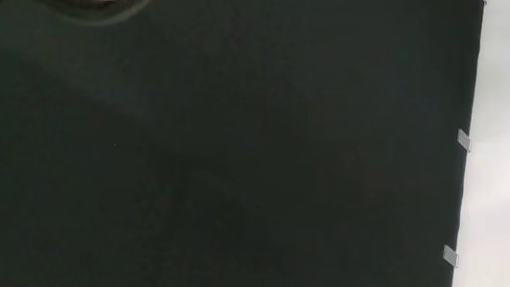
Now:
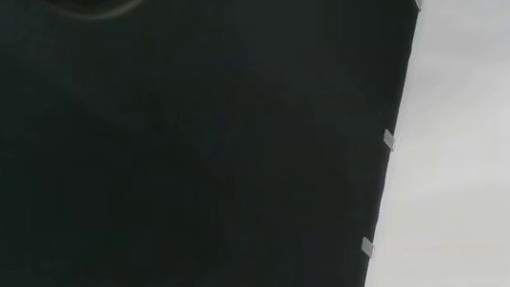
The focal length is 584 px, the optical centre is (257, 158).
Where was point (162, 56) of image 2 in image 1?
[213, 73]
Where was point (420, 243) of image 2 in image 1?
[509, 248]
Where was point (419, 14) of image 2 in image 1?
[485, 8]
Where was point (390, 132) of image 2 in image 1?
[465, 133]
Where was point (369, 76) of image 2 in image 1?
[436, 76]
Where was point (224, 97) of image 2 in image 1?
[281, 109]
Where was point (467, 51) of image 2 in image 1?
out of view
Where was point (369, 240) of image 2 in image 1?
[452, 248]
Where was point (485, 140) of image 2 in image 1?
out of view
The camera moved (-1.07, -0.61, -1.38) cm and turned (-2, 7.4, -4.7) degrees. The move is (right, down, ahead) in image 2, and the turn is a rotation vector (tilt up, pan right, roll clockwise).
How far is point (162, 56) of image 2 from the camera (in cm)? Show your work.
In image 1: (213, 73)
Lens distortion: small
Without the rotation = (213, 73) rotated by (2, -7.4, 4.7) degrees = (144, 44)
Shift in x = 144 - 162 = -18 px
Pixels from centre = 144 - 257 = -113 px
Depth = (focal length * move right - pixels from centre * move ahead) / shift = (584 * (-1.07) - (-113) * (-1.38)) / (-18) = (-624.88 - 155.94) / (-18) = -780.82 / (-18) = 43.4 cm
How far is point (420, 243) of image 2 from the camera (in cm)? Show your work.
In image 1: (509, 248)
Lens distortion: small
Without the rotation = (509, 248) rotated by (2, -7.4, 4.7) degrees = (416, 240)
Shift in x = 416 - 420 = -4 px, too small to triangulate
Depth ≈ 76.4 cm
